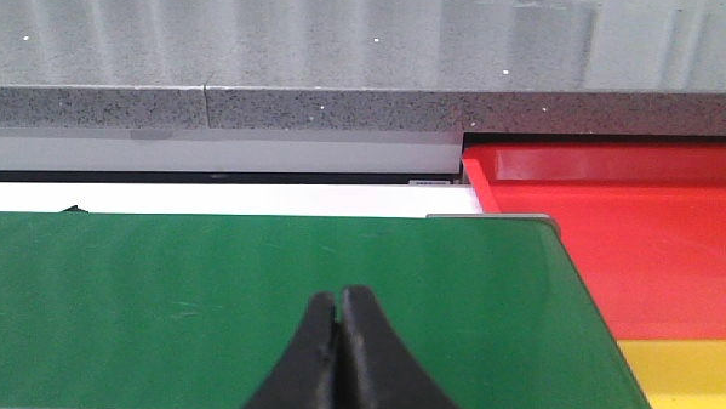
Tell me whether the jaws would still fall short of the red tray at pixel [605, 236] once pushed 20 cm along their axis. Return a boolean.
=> true
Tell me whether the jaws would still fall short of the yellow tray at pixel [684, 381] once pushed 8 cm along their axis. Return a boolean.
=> true
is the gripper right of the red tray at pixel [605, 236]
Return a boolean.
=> false
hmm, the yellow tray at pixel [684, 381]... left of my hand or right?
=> right
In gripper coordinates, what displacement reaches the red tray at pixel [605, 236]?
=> right 20.4 cm, then down 13.8 cm, then forward 32.2 cm
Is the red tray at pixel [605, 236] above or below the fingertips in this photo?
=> above
